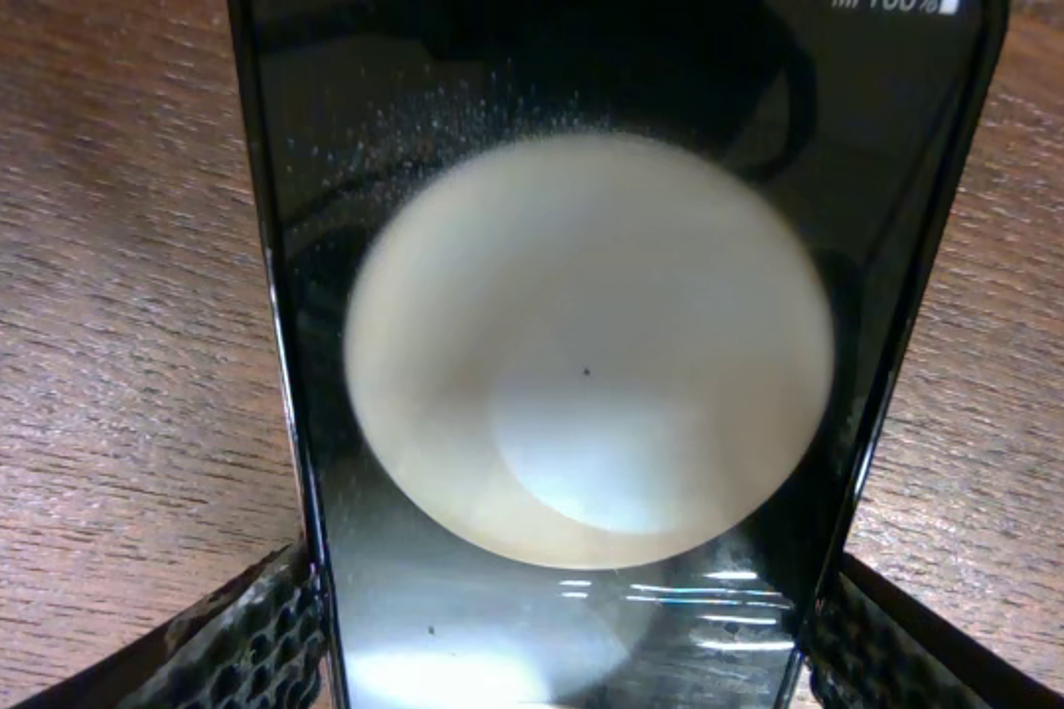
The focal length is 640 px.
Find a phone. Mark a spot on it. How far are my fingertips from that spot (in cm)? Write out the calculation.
Where the fingertips would meet: pixel (573, 583), depth ≈ 9.5 cm
Phone: pixel (818, 91), depth ≈ 6.0 cm
Forward = object depth - fingertip depth = 6.0 - 9.5 = -3.5 cm
Right of the fingertips ≈ 2.4 cm
Down from the fingertips ≈ -5.9 cm
Total distance = sqrt(forward^2 + right^2 + down^2) = sqrt((-3.5)^2 + 2.4^2 + (-5.9)^2) = 7.3 cm
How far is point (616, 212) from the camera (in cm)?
6.4
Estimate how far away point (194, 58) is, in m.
0.07
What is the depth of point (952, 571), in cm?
9.6
